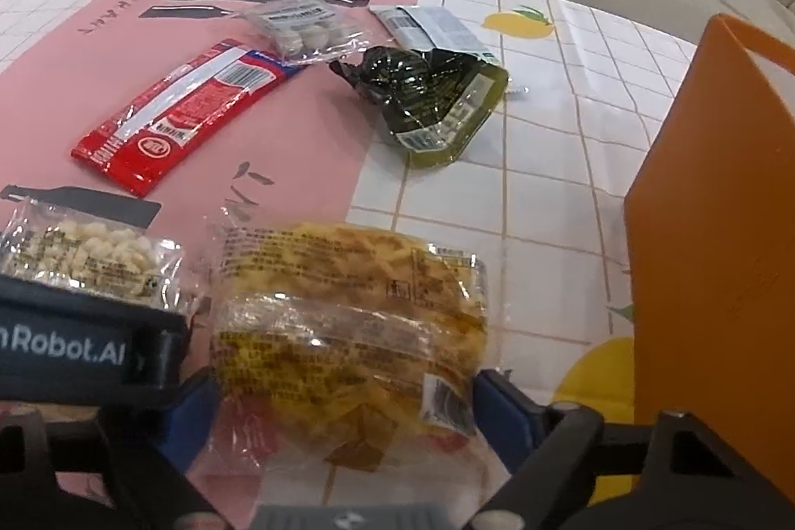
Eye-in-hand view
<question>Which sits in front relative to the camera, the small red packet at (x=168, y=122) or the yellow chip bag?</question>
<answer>Closer: the yellow chip bag</answer>
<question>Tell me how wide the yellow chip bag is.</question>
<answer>roughly 7.0 centimetres</answer>
